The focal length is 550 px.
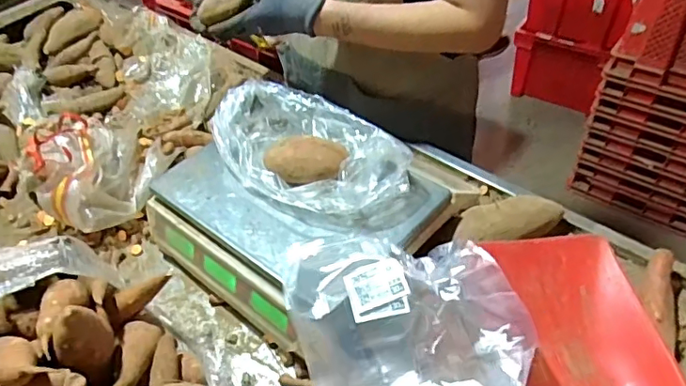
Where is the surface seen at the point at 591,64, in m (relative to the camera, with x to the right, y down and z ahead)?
(0.920, -0.477, 2.096)

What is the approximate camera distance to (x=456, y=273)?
0.56 m

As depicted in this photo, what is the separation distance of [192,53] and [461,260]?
2.136ft

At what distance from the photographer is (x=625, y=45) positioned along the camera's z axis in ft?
5.43

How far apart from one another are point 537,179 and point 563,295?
1.52 metres

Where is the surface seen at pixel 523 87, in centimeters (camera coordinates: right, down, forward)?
(74.0, -43.1, 230.6)

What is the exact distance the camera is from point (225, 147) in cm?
69.8

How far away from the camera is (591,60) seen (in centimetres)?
208.5

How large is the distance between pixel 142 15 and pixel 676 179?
157.6 centimetres

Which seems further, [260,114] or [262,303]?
[260,114]

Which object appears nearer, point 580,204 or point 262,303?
point 262,303

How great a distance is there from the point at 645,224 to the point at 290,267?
65.12 inches

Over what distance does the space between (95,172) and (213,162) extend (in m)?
0.17

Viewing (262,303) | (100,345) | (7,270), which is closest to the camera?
(100,345)

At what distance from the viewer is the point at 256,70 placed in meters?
1.06

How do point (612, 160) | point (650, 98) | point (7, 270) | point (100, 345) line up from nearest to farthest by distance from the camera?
point (100, 345) < point (7, 270) < point (650, 98) < point (612, 160)

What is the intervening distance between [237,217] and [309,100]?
0.630ft

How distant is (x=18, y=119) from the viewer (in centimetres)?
87.8

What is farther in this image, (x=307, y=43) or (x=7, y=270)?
(x=307, y=43)

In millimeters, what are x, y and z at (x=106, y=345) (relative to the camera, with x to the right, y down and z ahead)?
(-204, 131, 467)

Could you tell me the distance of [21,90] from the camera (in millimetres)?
912

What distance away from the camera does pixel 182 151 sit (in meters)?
0.85

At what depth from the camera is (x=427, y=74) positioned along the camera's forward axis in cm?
84.2
